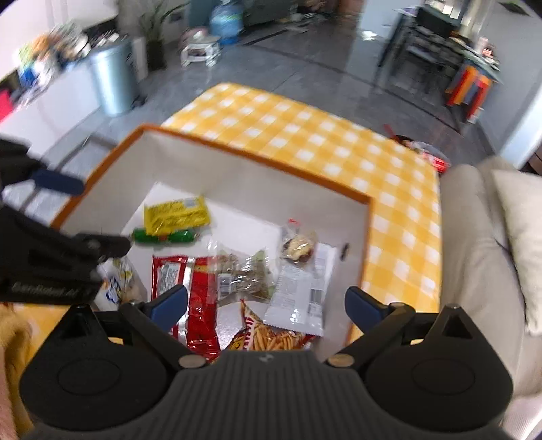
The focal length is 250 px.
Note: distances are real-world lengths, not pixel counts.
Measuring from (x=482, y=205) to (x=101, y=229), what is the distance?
811 mm

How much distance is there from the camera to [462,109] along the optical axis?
1785 mm

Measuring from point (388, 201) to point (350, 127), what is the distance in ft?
0.681

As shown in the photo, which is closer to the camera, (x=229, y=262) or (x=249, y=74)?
(x=229, y=262)

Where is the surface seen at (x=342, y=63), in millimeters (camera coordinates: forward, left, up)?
(1898, -686, 1510)

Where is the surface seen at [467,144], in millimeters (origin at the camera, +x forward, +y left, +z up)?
(1533, -1658, 696)

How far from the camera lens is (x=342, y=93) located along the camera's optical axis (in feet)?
4.930

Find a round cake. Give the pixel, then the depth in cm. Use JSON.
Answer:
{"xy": [300, 245], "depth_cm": 29.1}

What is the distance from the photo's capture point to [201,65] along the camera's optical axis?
1.497 metres

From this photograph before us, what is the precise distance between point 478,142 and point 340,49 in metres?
1.720

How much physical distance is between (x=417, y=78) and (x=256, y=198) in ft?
9.950

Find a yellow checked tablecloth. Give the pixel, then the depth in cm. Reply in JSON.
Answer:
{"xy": [305, 135], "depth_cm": 47.1}

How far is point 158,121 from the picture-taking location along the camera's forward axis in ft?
3.543

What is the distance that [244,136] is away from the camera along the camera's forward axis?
0.445 m

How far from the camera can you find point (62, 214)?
196 millimetres

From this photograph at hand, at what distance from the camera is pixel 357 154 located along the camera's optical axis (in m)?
0.463

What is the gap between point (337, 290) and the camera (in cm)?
26.3

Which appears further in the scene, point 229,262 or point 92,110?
point 92,110

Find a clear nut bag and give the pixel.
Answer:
(244, 276)

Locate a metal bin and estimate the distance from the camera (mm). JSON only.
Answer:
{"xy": [113, 85], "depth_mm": 947}

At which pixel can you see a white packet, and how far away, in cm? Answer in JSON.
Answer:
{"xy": [300, 291], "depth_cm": 27.2}

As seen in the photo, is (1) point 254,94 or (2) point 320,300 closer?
(2) point 320,300

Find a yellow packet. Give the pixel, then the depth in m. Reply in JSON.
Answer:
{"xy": [176, 215], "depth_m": 0.299}
